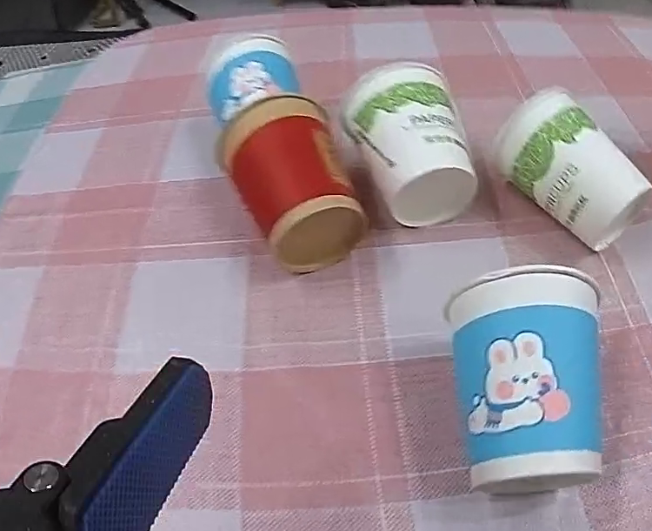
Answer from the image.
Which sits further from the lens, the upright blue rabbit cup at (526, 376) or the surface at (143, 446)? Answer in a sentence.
Of the two, the surface at (143, 446) and the upright blue rabbit cup at (526, 376), the farther is the upright blue rabbit cup at (526, 376).
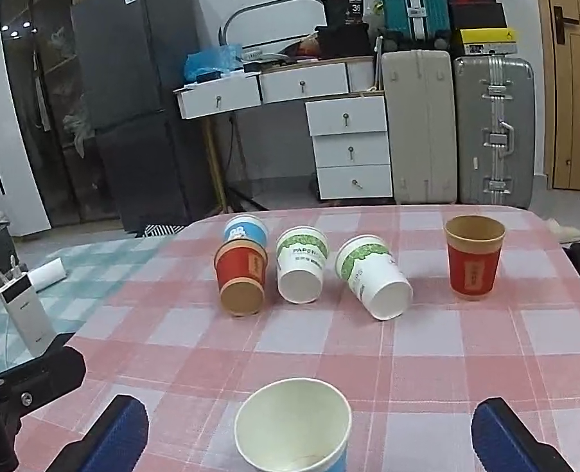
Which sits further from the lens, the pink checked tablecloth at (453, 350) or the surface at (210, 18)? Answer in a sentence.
Of the two, the surface at (210, 18) and the pink checked tablecloth at (453, 350), the farther is the surface at (210, 18).
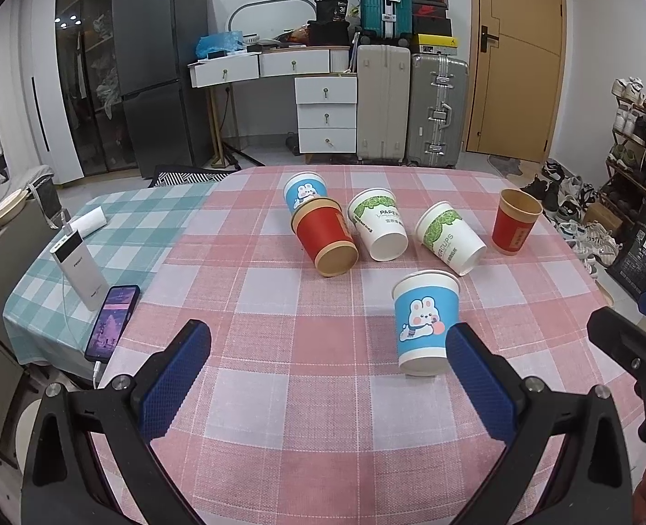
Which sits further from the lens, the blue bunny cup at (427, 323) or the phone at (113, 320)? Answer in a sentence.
Of the two, the phone at (113, 320) and the blue bunny cup at (427, 323), the farther is the phone.
